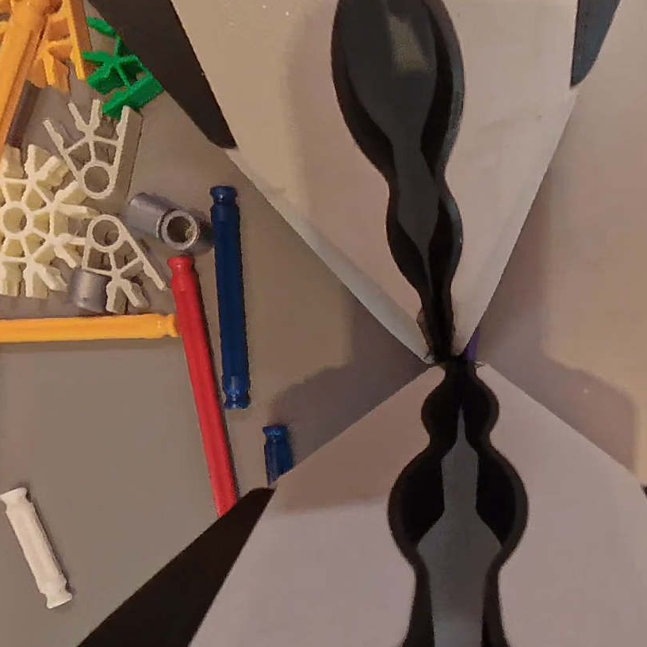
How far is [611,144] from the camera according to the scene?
153mm

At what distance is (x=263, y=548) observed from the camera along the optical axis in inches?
3.29

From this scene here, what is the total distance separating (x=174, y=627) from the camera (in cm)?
7.3

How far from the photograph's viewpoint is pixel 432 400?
0.378ft

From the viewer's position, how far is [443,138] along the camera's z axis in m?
0.113
